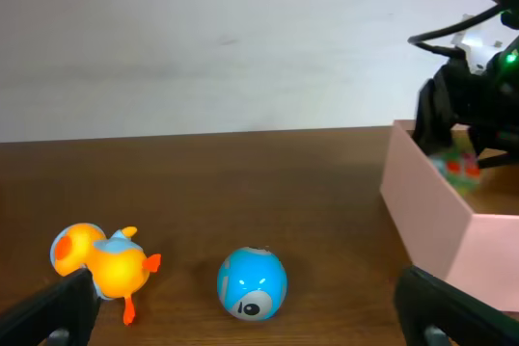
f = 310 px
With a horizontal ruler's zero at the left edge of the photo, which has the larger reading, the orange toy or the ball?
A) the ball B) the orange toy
A) the ball
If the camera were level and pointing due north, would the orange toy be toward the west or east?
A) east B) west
B) west
